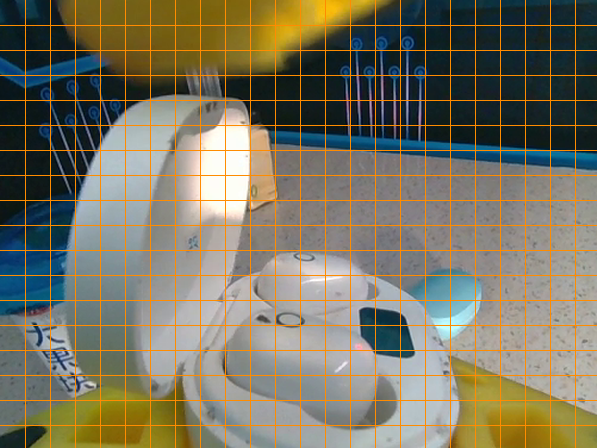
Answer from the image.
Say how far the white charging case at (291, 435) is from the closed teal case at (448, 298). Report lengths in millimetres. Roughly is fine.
About 278 millimeters.
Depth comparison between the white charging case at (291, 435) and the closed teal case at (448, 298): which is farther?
The closed teal case.
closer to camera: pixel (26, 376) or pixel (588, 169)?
Pixel (26, 376).
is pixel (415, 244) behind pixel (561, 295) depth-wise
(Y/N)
Y.
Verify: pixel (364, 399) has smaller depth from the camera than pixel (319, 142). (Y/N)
Y.
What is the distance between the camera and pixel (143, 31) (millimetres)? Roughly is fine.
About 71 millimeters.
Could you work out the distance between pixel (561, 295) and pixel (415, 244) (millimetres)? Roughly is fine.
About 125 millimeters.
